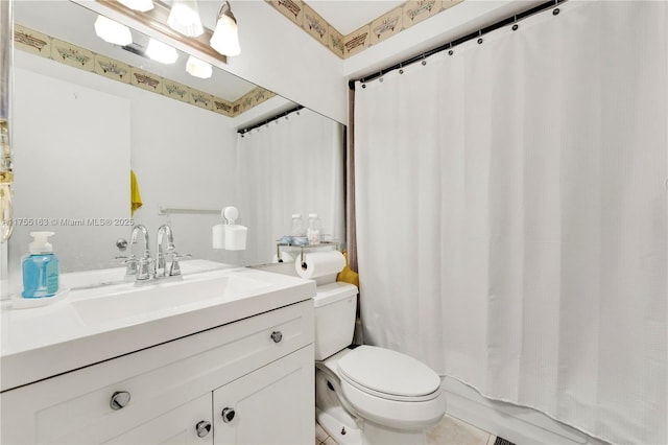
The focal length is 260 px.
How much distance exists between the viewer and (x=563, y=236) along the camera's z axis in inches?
42.8

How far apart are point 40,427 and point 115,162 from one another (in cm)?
79

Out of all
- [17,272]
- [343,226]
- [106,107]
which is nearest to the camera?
[17,272]

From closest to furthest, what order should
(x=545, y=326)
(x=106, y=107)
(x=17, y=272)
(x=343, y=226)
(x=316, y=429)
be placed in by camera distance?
1. (x=17, y=272)
2. (x=106, y=107)
3. (x=545, y=326)
4. (x=316, y=429)
5. (x=343, y=226)

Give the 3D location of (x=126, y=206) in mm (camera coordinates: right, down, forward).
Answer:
(-764, -60, 967)

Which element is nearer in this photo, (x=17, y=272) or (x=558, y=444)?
(x=17, y=272)

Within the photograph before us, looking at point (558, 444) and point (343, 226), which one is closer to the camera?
point (558, 444)

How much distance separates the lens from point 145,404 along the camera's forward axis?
59cm

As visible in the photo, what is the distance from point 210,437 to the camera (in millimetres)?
705

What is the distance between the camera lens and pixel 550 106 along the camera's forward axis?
43.8 inches

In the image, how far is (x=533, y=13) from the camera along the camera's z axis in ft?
3.83

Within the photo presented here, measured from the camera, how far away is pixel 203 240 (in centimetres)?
117

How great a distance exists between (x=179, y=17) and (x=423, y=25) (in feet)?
3.79

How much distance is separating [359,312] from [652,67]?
66.9 inches

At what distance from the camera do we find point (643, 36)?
0.94 m

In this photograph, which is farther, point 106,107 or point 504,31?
point 504,31

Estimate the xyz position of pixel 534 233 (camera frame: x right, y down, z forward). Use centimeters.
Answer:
(88, 5, 115)

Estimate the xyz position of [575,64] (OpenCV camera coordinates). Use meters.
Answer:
(0.98, -0.64, 1.06)

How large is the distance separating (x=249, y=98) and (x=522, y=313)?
5.35 feet

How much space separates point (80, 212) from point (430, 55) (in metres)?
1.71

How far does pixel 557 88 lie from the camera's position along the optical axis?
3.60 feet

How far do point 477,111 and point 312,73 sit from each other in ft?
3.06

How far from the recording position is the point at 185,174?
1.13 meters
